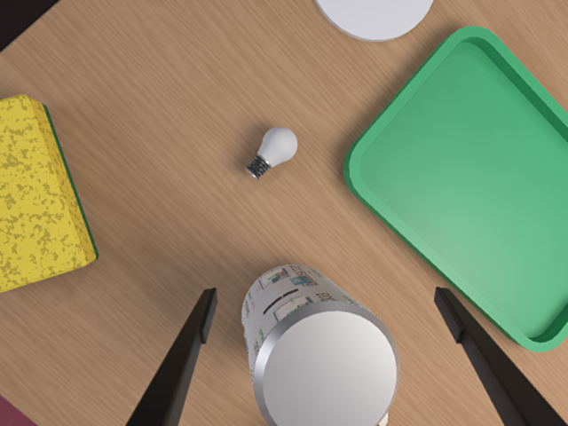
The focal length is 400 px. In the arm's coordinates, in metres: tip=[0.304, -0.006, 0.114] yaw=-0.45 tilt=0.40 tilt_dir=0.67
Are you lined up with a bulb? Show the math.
Bulb: at (272, 151)
Spot straight below the gripper: (266, 238)
Gap right in the picture ≈ 0.003 m
Gap up in the picture ≈ 0.060 m
Picture right, in the arm's axes = (cos(yaw), sin(yaw)) = (cos(-0.45), sin(-0.45)) = (0.900, -0.435)
Picture up, in the arm's axes = (-sin(yaw), cos(yaw)) = (0.435, 0.900)
Move = gap right * picture right + gap up * picture up = 0.003 * (0.900, -0.435) + 0.060 * (0.435, 0.900) = (0.029, 0.053) m
New position = tip + move = (0.304, -0.006) + (0.029, 0.053) = (0.333, 0.047) m
Distance to move = sqrt(0.029^2 + 0.053^2) = 0.060 m
Lined up (within 0.02 m)? 0.060 >= 0.02, so no
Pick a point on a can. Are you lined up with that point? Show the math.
Can: at (317, 351)
Spot straight below the gripper: (266, 238)
Gap right in the picture ≈ 0.011 m
Gap up in the picture ≈ -0.043 m
Picture right, in the arm's axes = (cos(yaw), sin(yaw)) = (cos(-0.45), sin(-0.45)) = (0.900, -0.435)
Picture up, in the arm's axes = (-sin(yaw), cos(yaw)) = (0.435, 0.900)
Move = gap right * picture right + gap up * picture up = 0.011 * (0.900, -0.435) + (-0.043) * (0.435, 0.900) = (-0.009, -0.043) m
New position = tip + move = (0.304, -0.006) + (-0.009, -0.043) = (0.295, -0.049) m
Distance to move = sqrt((-0.009)^2 + (-0.043)^2) = 0.044 m
Lined up (within 0.02 m)? 0.044 >= 0.02, so no
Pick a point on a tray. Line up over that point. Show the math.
Tray: at (477, 183)
Spot straight below the gripper: (266, 238)
Gap right in the picture ≈ 0.167 m
Gap up in the picture ≈ 0.038 m
Picture right, in the arm's axes = (cos(yaw), sin(yaw)) = (cos(-0.45), sin(-0.45)) = (0.900, -0.435)
Picture up, in the arm's axes = (-sin(yaw), cos(yaw)) = (0.435, 0.900)
Move = gap right * picture right + gap up * picture up = 0.167 * (0.900, -0.435) + 0.038 * (0.435, 0.900) = (0.167, -0.038) m
New position = tip + move = (0.304, -0.006) + (0.167, -0.038) = (0.471, -0.044) m
Distance to move = sqrt(0.167^2 + (-0.038)^2) = 0.171 m
Lined up before moving (within 0.02 m)? 0.171 >= 0.02, so no
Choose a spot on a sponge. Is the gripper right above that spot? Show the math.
Sponge: at (37, 200)
Spot straight below the gripper: (266, 238)
Gap right in the picture ≈ -0.141 m
Gap up in the picture ≈ 0.030 m
Picture right, in the arm's axes = (cos(yaw), sin(yaw)) = (cos(-0.45), sin(-0.45)) = (0.900, -0.435)
Picture up, in the arm's axes = (-sin(yaw), cos(yaw)) = (0.435, 0.900)
Move = gap right * picture right + gap up * picture up = -0.141 * (0.900, -0.435) + 0.030 * (0.435, 0.900) = (-0.114, 0.088) m
New position = tip + move = (0.304, -0.006) + (-0.114, 0.088) = (0.190, 0.082) m
Distance to move = sqrt((-0.114)^2 + 0.088^2) = 0.144 m
Lined up (within 0.02 m)? 0.144 >= 0.02, so no
